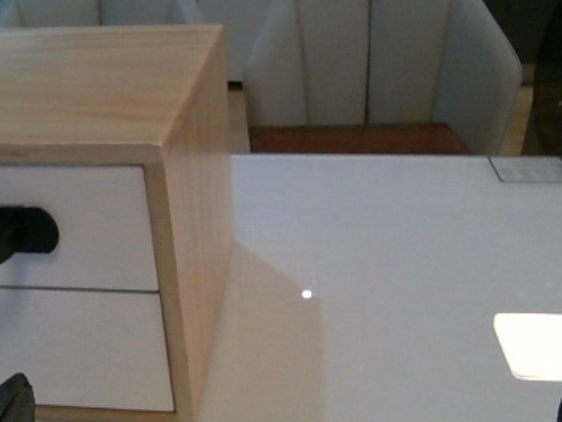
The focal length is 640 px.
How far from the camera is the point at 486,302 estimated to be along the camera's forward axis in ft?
1.908

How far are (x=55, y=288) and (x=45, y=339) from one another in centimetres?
4.3

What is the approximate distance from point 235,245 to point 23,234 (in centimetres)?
32.6

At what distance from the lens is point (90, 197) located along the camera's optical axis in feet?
1.115

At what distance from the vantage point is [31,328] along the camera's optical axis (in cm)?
38.6

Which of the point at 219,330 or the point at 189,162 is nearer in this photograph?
the point at 189,162

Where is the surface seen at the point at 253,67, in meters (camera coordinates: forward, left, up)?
(1.156, 0.051, 0.254)

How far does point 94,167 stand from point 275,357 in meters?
0.246

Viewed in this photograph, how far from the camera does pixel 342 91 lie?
120.2 cm

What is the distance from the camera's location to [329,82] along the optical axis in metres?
1.194

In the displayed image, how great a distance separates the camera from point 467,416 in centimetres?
46.0

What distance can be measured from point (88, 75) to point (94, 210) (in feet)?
0.429

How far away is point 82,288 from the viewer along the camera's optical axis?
370 millimetres

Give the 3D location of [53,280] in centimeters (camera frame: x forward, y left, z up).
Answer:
(36.7, 13.5, -4.1)

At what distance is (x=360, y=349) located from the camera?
522 millimetres

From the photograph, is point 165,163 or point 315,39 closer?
point 165,163

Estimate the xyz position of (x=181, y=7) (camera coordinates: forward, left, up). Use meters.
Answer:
(1.164, 0.181, 0.366)

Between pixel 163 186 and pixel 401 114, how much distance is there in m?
0.940

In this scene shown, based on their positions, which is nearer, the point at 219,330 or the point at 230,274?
the point at 219,330

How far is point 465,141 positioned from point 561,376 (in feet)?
2.341

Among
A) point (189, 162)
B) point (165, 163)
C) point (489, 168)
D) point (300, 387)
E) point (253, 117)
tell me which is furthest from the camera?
point (253, 117)

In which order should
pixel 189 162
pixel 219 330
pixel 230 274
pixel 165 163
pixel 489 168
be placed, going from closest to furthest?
1. pixel 165 163
2. pixel 189 162
3. pixel 219 330
4. pixel 230 274
5. pixel 489 168

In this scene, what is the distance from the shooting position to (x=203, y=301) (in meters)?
0.454
